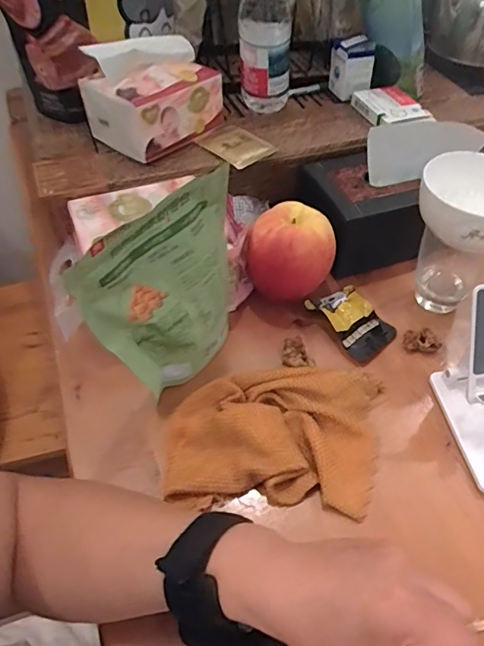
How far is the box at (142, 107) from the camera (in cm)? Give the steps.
Opposite edges: (80, 95), (222, 95)
Physical size ~ 15.9 cm
Apparent size = 222 - 80 = 142 px
Focal length ~ 480 px
Distance from the camera = focal length * physical size / apparent size = 480 * 15.9 / 142 = 53.7 cm
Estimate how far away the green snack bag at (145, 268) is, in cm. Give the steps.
Opposite edges: (62, 285), (228, 179)
Physical size ~ 16.6 cm
Apparent size = sqrt((228 - 62)**2 + (285 - 179)**2) = 197 px
Distance from the camera = focal length * physical size / apparent size = 480 * 16.6 / 197 = 40.4 cm
